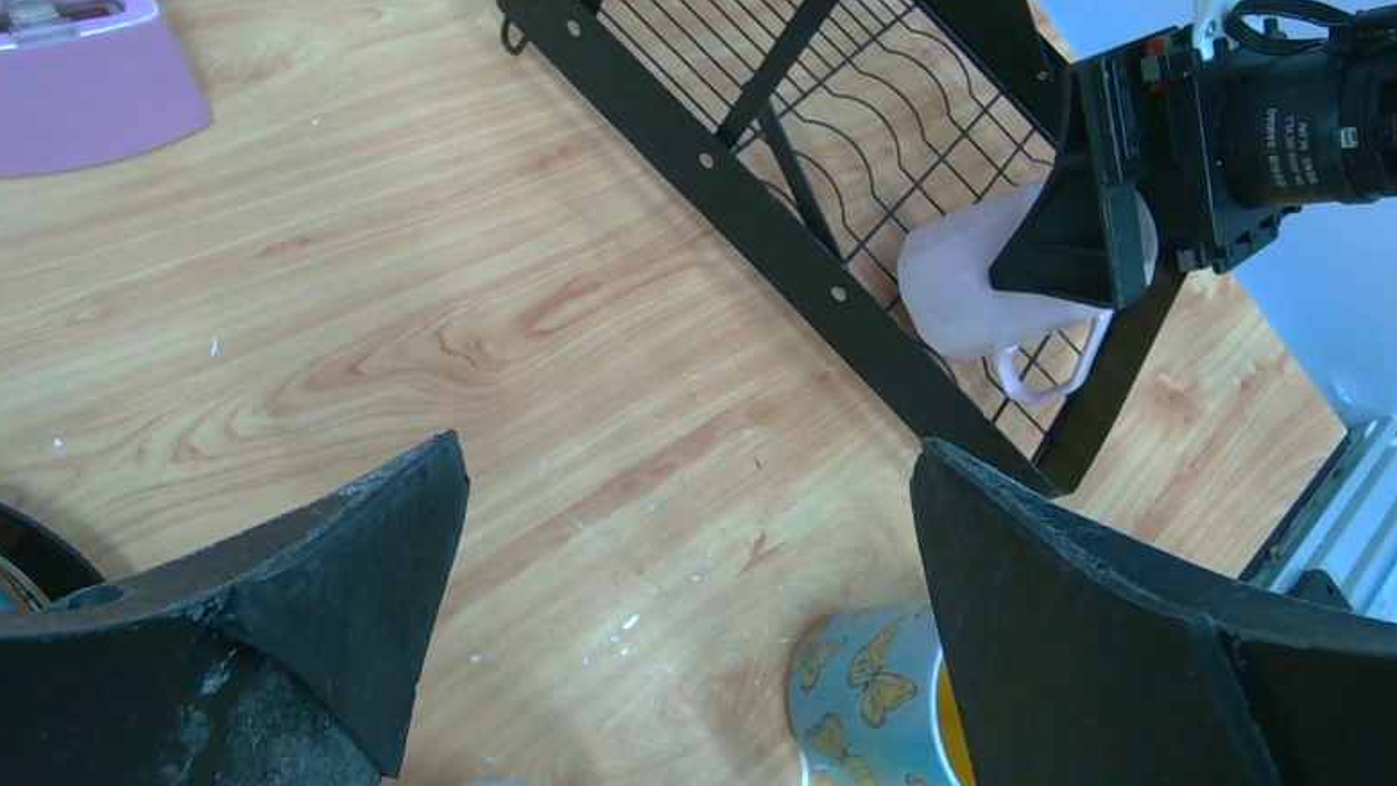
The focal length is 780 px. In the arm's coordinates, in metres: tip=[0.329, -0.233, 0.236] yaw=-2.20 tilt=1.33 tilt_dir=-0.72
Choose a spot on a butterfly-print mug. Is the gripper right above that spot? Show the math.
Butterfly-print mug: at (874, 722)
Spot straight below the gripper: (517, 597)
Error right in the picture ≈ 0.131 m
Error up in the picture ≈ -0.049 m
Picture right, in the arm's axes = (cos(yaw), sin(yaw)) = (cos(-2.20), sin(-2.20)) = (-0.589, -0.808)
Picture up, in the arm's axes = (-sin(yaw), cos(yaw)) = (0.808, -0.589)
Move = error right * picture right + error up * picture up = 0.131 * (-0.589, -0.808) + (-0.049) * (0.808, -0.589) = (-0.117, -0.077) m
New position = tip + move = (0.329, -0.233) + (-0.117, -0.077) = (0.212, -0.310) m
Distance to move = sqrt((-0.117)^2 + (-0.077)^2) = 0.140 m
Lined up (within 0.02 m)? 0.140 >= 0.02, so no
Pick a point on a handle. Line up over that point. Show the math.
Handle: at (1027, 396)
Spot straight below the gripper: (517, 597)
Error right in the picture ≈ 0.274 m
Error up in the picture ≈ 0.121 m
Picture right, in the arm's axes = (cos(yaw), sin(yaw)) = (cos(-2.20), sin(-2.20)) = (-0.589, -0.808)
Picture up, in the arm's axes = (-sin(yaw), cos(yaw)) = (0.808, -0.589)
Move = error right * picture right + error up * picture up = 0.274 * (-0.589, -0.808) + 0.121 * (0.808, -0.589) = (-0.064, -0.293) m
New position = tip + move = (0.329, -0.233) + (-0.064, -0.293) = (0.265, -0.526) m
Distance to move = sqrt((-0.064)^2 + (-0.293)^2) = 0.300 m
Already lined up (within 0.02 m)? 0.300 >= 0.02, so no
